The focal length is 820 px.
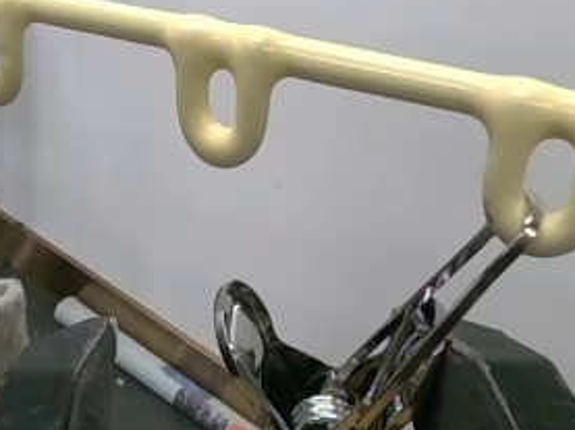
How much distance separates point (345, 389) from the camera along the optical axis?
0.326 ft

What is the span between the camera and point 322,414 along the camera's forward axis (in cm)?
9.7

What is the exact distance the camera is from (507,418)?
0.249 ft

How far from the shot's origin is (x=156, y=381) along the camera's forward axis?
1202mm

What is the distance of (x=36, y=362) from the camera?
8.2cm

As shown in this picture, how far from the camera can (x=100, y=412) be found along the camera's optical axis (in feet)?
0.273

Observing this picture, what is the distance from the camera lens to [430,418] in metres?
0.092

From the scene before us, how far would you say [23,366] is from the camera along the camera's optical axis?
81 mm

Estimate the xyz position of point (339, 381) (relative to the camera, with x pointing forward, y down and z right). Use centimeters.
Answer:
(9.9, 2.0, 0.6)

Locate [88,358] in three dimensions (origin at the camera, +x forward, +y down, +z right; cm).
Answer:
(8.3, 1.5, -2.1)

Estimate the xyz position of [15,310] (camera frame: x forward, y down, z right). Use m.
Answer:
(0.169, 0.021, -0.059)

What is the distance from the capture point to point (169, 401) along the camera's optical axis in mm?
1207
